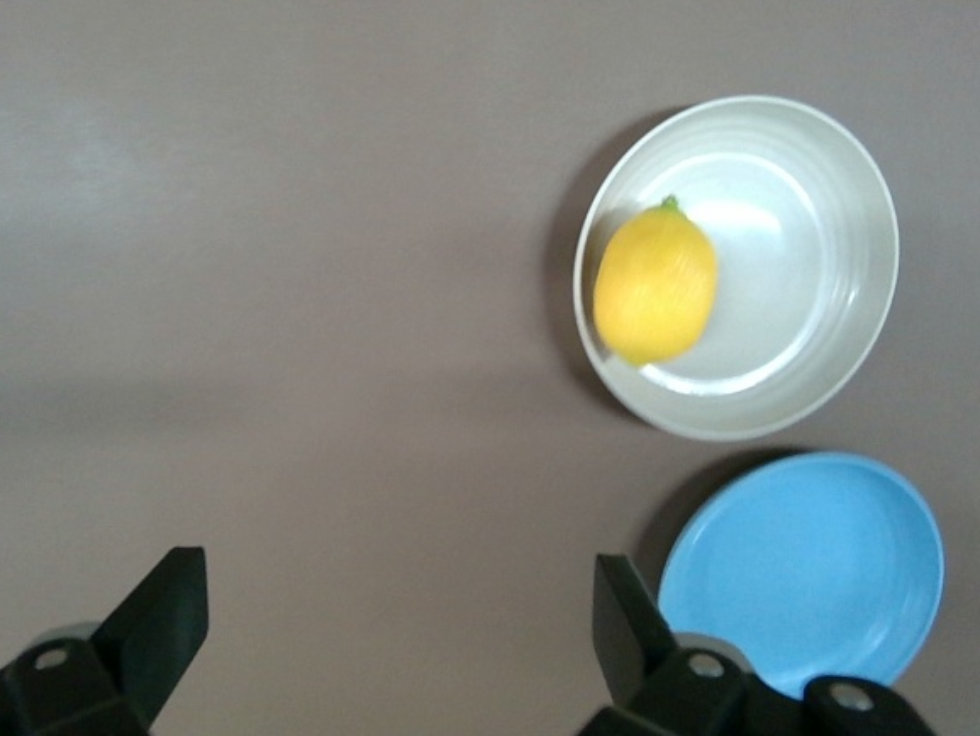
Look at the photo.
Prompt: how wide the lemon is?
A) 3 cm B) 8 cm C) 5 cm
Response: B

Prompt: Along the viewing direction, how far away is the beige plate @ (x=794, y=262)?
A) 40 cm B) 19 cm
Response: A

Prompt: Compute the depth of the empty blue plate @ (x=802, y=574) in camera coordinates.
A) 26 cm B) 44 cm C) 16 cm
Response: B

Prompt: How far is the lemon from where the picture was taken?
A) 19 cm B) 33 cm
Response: B

